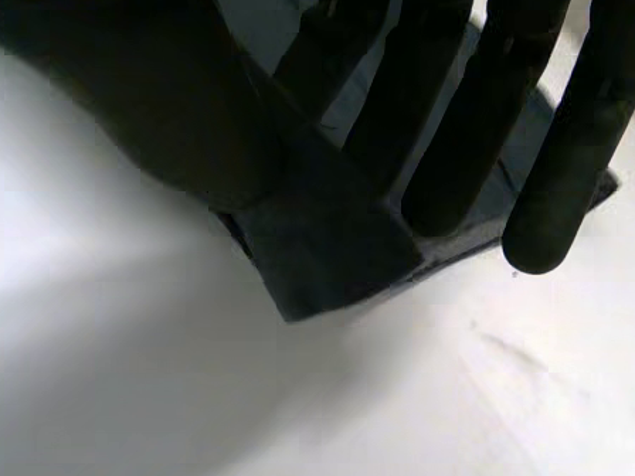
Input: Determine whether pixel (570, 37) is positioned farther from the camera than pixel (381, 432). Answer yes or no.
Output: yes
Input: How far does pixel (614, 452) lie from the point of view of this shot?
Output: 28.9 cm
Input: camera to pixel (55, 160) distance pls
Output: 22.3 cm
